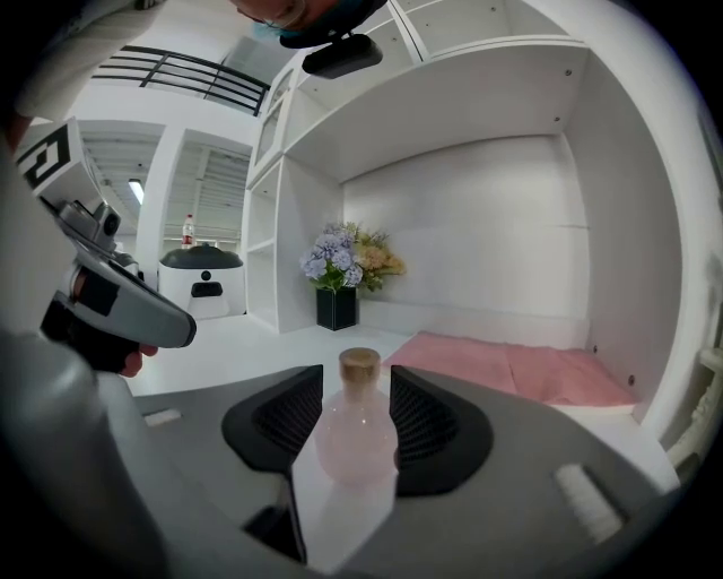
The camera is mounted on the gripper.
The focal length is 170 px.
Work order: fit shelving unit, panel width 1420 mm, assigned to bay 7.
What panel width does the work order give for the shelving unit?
The work order gives a panel width of 1420 mm.

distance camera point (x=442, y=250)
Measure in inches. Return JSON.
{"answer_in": 14.8}

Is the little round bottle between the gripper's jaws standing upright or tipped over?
Standing upright

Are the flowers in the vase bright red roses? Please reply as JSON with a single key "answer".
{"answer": "no"}

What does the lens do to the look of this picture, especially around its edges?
It gives a wide fisheye view, with curved lines and dark, blacked-out corners.

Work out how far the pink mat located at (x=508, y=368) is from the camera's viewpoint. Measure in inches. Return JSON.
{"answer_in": 7.9}

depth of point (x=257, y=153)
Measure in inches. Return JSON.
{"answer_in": 19.3}

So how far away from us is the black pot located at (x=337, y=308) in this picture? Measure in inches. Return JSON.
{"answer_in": 17.8}

